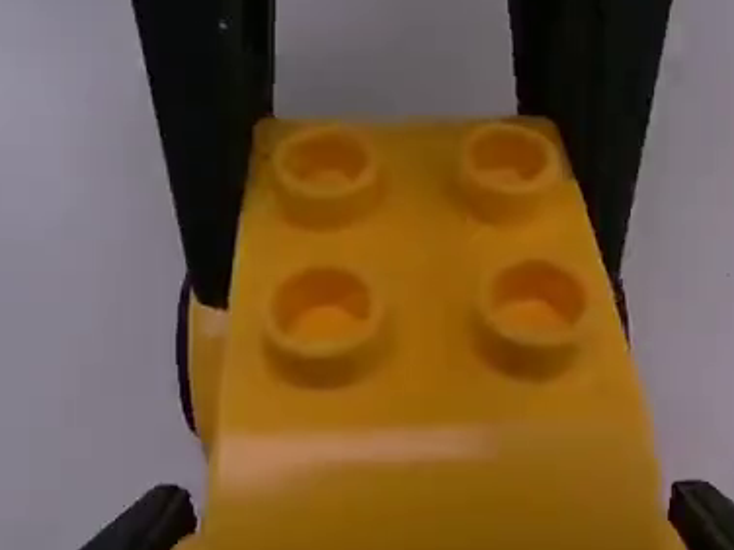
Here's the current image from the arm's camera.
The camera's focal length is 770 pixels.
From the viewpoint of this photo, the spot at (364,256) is 73 millimetres away.
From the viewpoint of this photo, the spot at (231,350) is 66 millimetres away.
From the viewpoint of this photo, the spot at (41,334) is 140 millimetres away.
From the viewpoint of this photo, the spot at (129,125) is 175 millimetres away.
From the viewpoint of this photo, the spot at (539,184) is 72 millimetres away.
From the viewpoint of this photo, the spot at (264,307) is 67 millimetres away.
